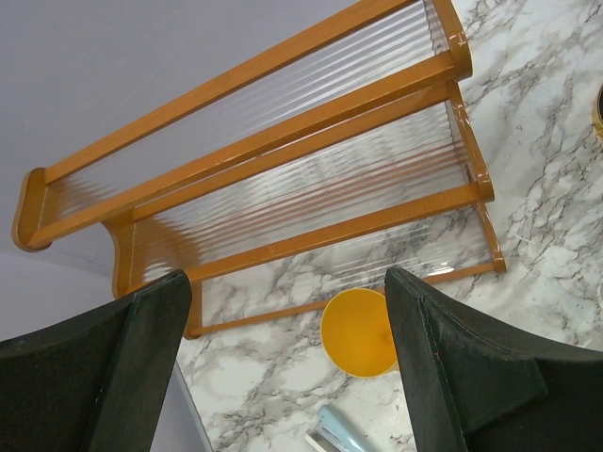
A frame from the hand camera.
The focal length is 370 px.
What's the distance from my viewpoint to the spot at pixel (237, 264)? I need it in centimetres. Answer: 44.8 centimetres
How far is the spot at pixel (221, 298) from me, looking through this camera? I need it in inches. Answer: 25.2 inches
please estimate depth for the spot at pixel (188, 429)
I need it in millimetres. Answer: 593 millimetres
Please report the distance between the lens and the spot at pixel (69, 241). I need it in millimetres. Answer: 647 millimetres
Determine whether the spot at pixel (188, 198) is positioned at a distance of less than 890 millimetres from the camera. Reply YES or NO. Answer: YES
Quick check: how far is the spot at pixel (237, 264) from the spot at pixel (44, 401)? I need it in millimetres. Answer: 384 millimetres
